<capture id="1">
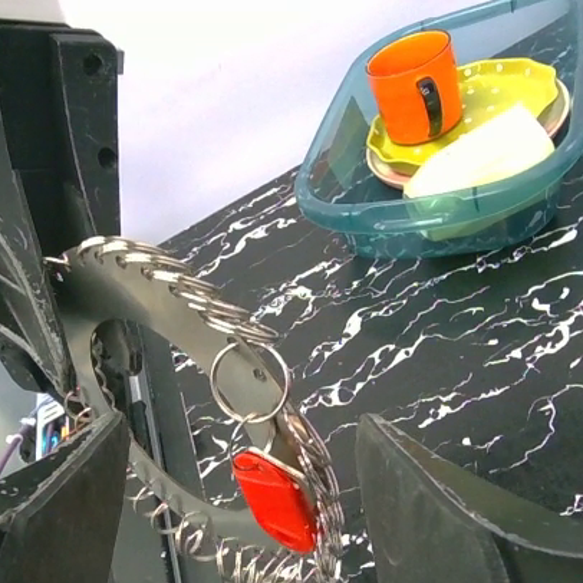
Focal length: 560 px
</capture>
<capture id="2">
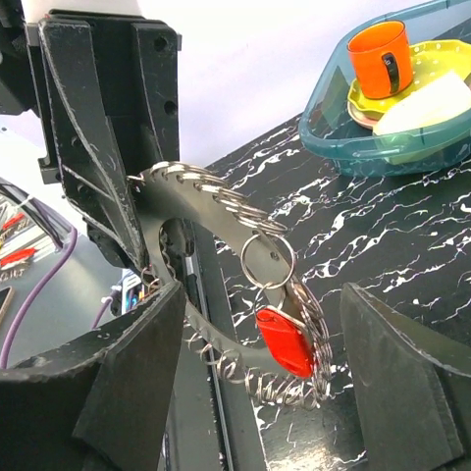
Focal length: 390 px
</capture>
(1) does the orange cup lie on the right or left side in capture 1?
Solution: right
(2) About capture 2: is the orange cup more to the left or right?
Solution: right
